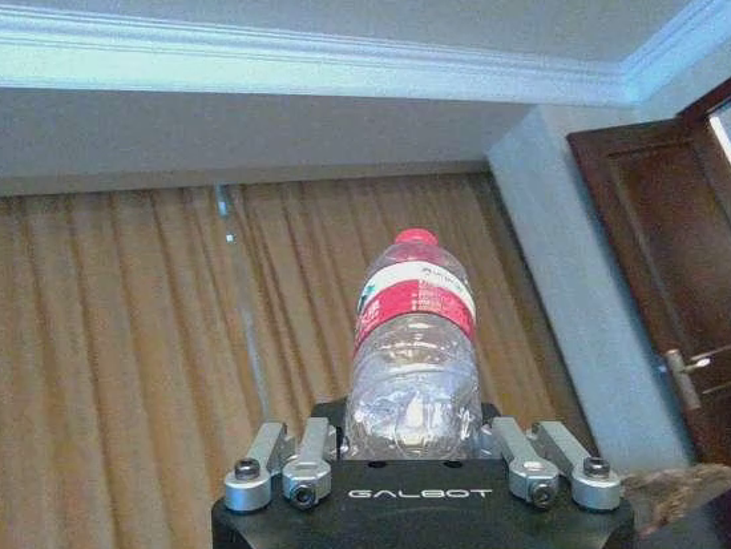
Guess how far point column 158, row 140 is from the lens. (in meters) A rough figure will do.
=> The camera is 2.0 metres from point column 158, row 140.
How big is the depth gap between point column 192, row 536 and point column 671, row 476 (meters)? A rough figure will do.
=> Looks like 0.7 metres.
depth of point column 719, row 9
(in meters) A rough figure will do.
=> 2.4 metres or so.
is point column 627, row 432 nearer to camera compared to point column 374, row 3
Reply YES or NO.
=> NO.
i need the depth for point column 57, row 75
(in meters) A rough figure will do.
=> Roughly 1.6 metres.
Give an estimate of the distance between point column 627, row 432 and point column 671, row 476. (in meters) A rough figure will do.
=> I'd say 1.0 metres.
